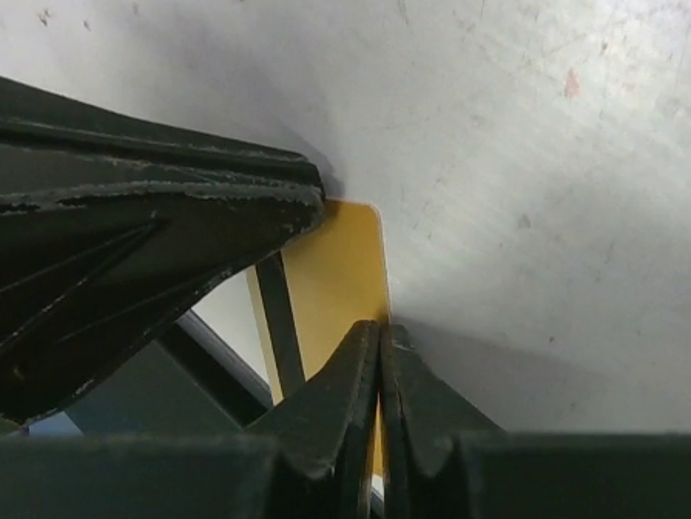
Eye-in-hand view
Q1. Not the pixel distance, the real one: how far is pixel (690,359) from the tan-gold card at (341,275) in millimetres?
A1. 82

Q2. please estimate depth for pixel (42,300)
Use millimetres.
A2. 120

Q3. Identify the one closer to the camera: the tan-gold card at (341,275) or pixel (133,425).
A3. tan-gold card at (341,275)

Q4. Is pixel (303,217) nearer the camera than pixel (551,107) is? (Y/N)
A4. N

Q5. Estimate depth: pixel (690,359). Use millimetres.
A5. 101

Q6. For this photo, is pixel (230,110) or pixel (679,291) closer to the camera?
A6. pixel (679,291)

